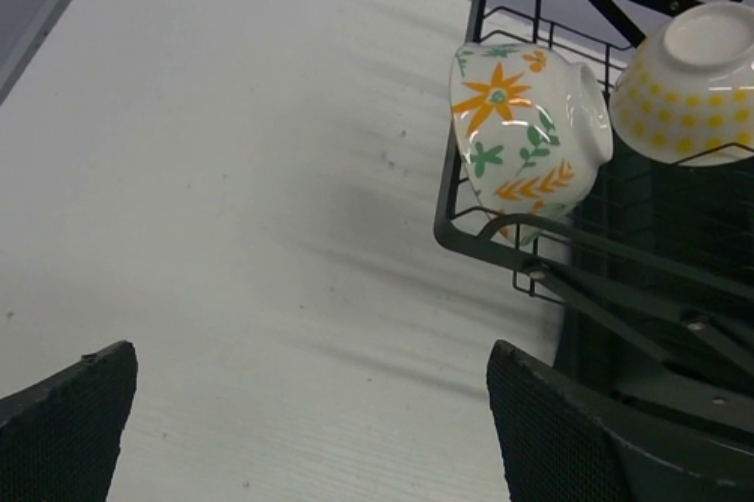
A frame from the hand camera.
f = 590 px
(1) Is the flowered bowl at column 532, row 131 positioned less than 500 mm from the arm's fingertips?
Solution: Yes.
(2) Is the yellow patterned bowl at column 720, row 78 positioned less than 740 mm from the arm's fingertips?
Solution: Yes.
